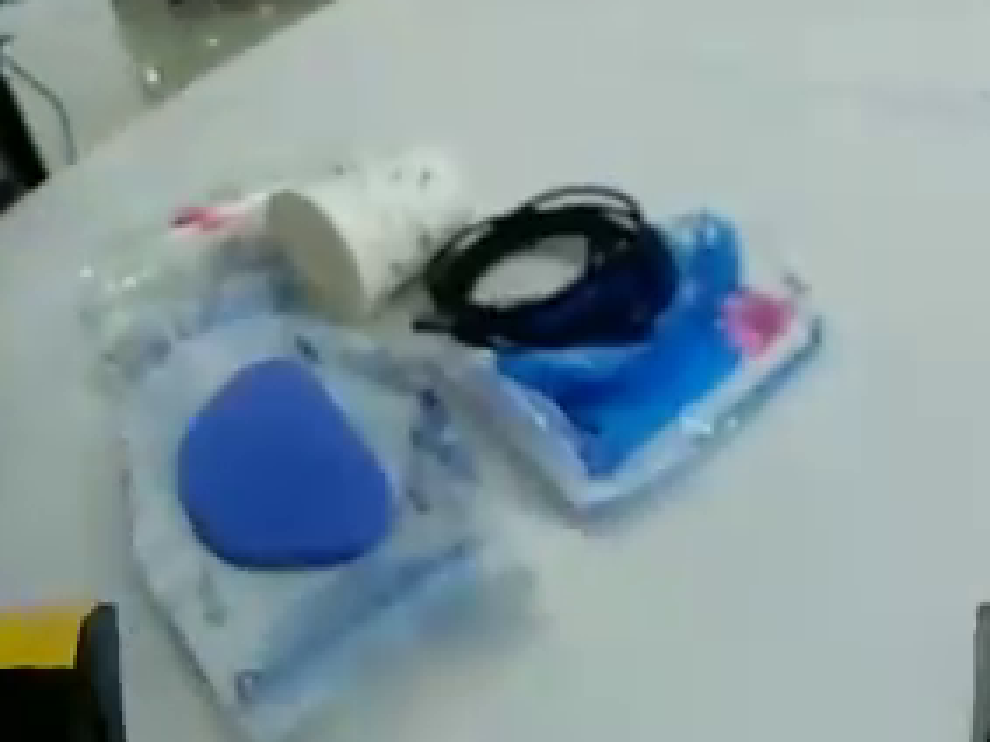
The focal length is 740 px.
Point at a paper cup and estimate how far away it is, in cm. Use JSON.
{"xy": [358, 232], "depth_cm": 31.1}
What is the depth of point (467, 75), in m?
0.571
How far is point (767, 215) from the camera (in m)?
0.367
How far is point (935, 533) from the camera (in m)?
0.213
